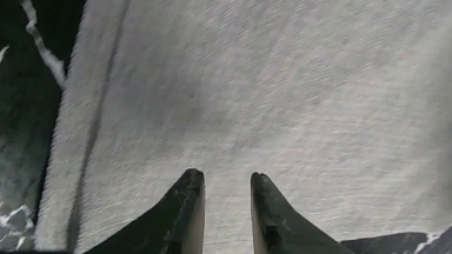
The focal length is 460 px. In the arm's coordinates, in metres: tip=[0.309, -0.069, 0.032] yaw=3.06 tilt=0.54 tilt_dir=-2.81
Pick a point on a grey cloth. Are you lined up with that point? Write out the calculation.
Grey cloth: at (364, 20)
Going straight down, the gripper lands at: (202, 144)
Gap right in the picture: about 0.065 m
Gap up in the picture: about 0.035 m
Picture right, in the arm's axes = (cos(yaw), sin(yaw)) = (cos(3.06), sin(3.06)) = (-0.997, 0.082)
Picture up, in the arm's axes = (-sin(yaw), cos(yaw)) = (-0.082, -0.997)
Move = gap right * picture right + gap up * picture up = 0.065 * (-0.997, 0.082) + 0.035 * (-0.082, -0.997) = (-0.068, -0.030) m
Target = tip + move = (0.309, -0.069) + (-0.068, -0.030) = (0.241, -0.099) m
Distance to move = sqrt((-0.068)^2 + (-0.030)^2) = 0.074 m
Lined up (within 0.02 m)? 0.074 >= 0.02, so no
